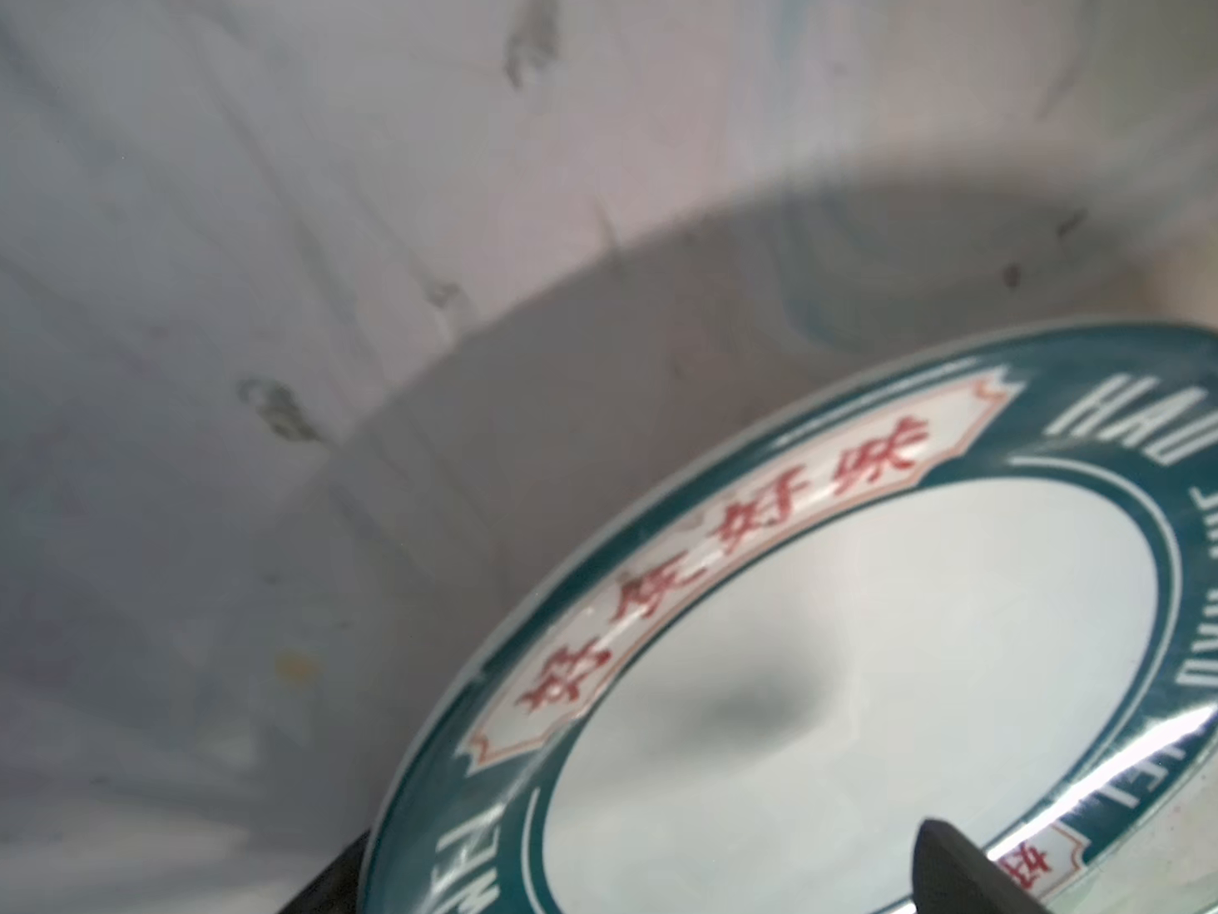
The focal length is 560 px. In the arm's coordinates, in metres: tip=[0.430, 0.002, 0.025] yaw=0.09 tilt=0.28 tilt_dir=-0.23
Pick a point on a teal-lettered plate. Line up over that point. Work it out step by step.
Teal-lettered plate: pixel (966, 602)
Where the gripper would land: (634, 800)
Error right in the image: about 0.061 m
Error up in the image: about 0.030 m
Image right, in the arm's axes = (cos(yaw), sin(yaw)) = (cos(0.09), sin(0.09)) = (0.996, 0.090)
Image up, in the arm's axes = (-sin(yaw), cos(yaw)) = (-0.090, 0.996)
Move = error right * image right + error up * image up = 0.061 * (0.996, 0.090) + 0.030 * (-0.090, 0.996) = (0.058, 0.035) m
Goal = tip + move = (0.430, 0.002) + (0.058, 0.035) = (0.488, 0.037) m
Distance to move = sqrt(0.058^2 + 0.035^2) = 0.068 m
Lined up already (within 0.02 m)? 0.068 >= 0.02, so no
